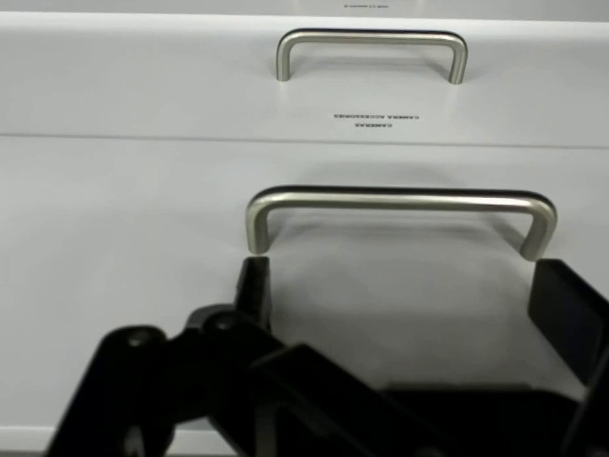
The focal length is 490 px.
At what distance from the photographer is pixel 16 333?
0.171 meters

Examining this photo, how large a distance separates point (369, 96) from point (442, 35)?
5.1 cm

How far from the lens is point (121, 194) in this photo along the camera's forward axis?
220mm

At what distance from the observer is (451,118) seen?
0.863 feet

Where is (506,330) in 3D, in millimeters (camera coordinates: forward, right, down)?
(170, 71, 36)

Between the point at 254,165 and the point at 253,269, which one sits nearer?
the point at 253,269

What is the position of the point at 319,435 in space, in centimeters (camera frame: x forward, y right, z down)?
(8.1, 0.2, 3.4)

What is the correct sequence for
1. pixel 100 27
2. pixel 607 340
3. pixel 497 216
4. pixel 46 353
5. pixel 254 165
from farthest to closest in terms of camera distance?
pixel 100 27
pixel 254 165
pixel 497 216
pixel 46 353
pixel 607 340

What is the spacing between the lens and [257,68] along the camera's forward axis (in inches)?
11.97

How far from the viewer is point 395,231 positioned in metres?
0.202

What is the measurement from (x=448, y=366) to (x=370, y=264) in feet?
0.160

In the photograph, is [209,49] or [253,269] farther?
[209,49]

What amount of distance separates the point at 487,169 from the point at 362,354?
119 mm

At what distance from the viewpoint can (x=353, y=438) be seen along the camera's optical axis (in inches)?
2.91

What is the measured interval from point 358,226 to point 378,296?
0.036 m

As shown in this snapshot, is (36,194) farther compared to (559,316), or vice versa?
(36,194)

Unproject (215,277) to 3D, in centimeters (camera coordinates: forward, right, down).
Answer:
(18.7, -3.4, 1.9)

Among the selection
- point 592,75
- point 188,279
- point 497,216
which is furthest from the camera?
point 592,75

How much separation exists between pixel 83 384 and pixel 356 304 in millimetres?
104

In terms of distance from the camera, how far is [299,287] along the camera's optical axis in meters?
0.183

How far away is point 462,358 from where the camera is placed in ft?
0.535

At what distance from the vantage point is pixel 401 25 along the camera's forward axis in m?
0.337

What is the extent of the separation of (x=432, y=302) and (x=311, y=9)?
25.4 cm
